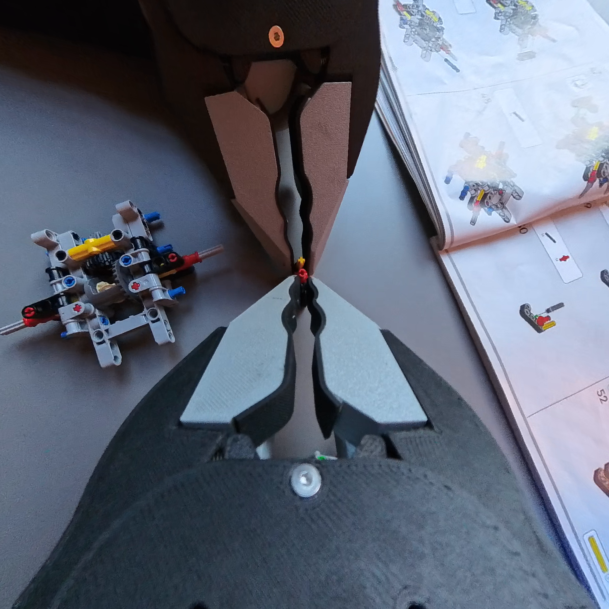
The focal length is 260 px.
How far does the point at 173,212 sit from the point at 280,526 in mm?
189

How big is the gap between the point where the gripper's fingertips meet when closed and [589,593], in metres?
0.27

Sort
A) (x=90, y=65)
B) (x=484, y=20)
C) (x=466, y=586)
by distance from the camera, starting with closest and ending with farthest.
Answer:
1. (x=466, y=586)
2. (x=90, y=65)
3. (x=484, y=20)

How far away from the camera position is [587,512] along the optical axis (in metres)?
0.17

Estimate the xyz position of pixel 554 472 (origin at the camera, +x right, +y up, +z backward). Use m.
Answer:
(0.167, -0.112, -0.171)

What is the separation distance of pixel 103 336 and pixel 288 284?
0.373 ft

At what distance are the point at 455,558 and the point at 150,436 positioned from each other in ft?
0.21

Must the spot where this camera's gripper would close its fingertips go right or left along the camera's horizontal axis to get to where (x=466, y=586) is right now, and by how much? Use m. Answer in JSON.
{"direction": "right", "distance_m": 0.025}

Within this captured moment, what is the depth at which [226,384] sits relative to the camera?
0.243 feet

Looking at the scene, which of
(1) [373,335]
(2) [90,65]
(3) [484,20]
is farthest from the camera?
(3) [484,20]

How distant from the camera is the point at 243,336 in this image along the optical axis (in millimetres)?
92

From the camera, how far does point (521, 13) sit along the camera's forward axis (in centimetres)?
21.5

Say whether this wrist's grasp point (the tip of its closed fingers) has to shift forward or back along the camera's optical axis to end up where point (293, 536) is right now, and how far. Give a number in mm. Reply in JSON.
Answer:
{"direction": "back", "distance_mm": 110}

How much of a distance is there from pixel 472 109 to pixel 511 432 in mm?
239

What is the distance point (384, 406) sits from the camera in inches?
2.69

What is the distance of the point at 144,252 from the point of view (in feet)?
0.48

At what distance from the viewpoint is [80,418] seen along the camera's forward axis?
0.510ft

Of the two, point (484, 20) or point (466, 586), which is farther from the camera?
point (484, 20)

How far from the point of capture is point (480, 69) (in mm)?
203

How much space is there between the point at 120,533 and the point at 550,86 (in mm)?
341

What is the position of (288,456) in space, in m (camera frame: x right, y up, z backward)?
(-0.010, -0.097, -0.163)

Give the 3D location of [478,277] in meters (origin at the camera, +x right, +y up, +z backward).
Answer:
(0.125, 0.020, -0.185)

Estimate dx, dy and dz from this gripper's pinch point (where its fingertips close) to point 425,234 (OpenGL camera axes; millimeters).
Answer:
(91, 38, -38)

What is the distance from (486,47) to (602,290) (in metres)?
0.21

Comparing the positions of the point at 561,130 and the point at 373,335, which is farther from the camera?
the point at 561,130

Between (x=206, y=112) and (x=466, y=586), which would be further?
(x=206, y=112)

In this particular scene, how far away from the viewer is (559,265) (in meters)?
0.19
